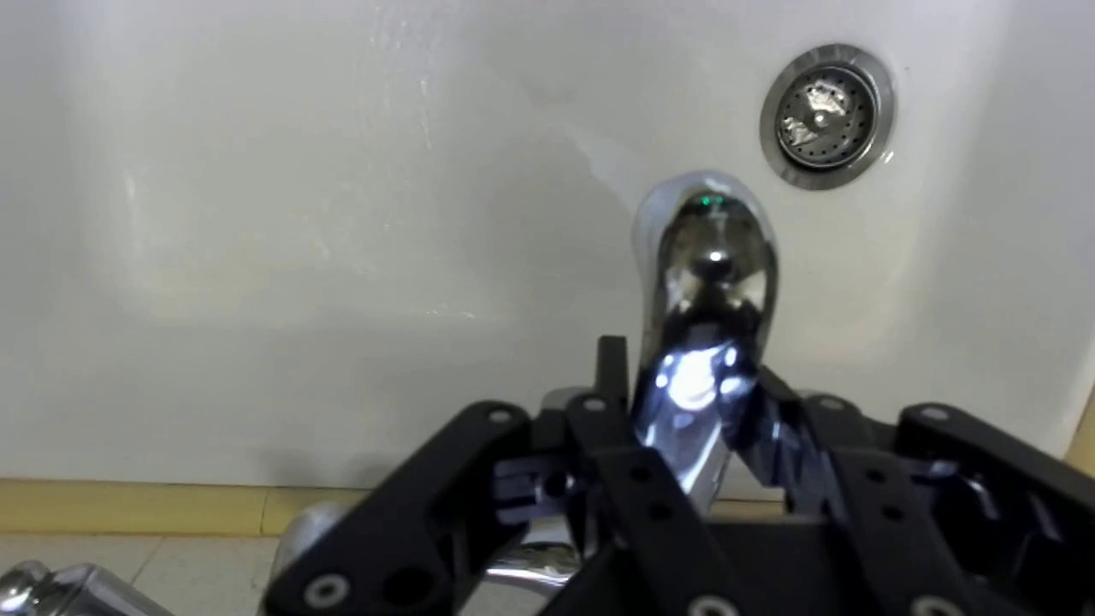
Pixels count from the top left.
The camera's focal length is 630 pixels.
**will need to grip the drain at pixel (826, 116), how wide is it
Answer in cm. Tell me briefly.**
The drain at pixel (826, 116) has a width of 10.7 cm.

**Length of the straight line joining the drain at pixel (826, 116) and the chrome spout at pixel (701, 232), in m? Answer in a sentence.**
As the crow flies, the drain at pixel (826, 116) to the chrome spout at pixel (701, 232) is 0.429 m.

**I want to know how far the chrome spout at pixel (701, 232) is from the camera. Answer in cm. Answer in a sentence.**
The distance between the lens and the chrome spout at pixel (701, 232) is 13.8 cm.

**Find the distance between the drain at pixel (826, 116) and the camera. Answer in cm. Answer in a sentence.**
The distance from the camera to the drain at pixel (826, 116) is 50.0 cm.

